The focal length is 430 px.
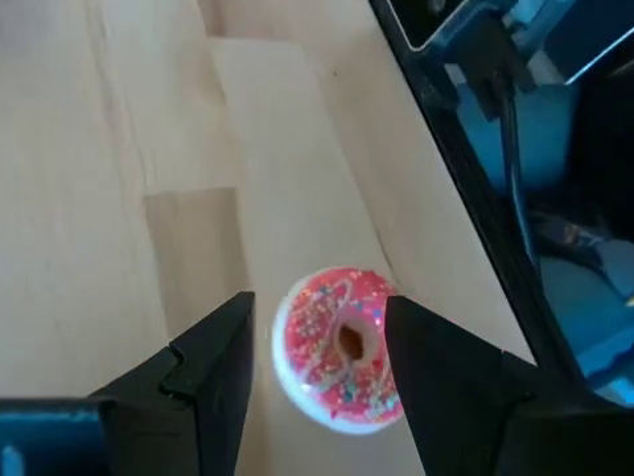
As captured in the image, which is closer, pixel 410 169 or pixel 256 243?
pixel 256 243

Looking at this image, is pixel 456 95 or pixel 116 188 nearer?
pixel 116 188

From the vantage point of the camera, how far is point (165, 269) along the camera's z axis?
12.9 centimetres

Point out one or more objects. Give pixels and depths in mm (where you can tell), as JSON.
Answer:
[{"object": "black frame rail", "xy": [457, 158], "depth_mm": 202}, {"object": "small pink-iced donut", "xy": [341, 349]}]

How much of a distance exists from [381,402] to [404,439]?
30 mm

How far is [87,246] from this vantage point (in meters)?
0.123

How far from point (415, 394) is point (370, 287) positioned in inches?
1.75

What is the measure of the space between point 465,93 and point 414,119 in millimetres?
30

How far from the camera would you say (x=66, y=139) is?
133mm

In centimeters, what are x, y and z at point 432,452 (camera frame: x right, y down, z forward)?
(2.2, 4.2, 8.3)

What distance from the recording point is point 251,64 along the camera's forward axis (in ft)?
0.584

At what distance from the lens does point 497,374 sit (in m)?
0.069

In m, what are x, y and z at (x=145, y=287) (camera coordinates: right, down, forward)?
(-0.051, 0.015, 0.125)

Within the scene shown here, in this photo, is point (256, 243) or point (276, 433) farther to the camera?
point (256, 243)

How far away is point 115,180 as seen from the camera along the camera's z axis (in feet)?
0.440

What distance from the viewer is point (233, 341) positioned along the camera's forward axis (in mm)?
75

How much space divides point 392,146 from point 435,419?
13.2cm

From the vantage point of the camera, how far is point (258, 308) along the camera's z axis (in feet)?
0.447
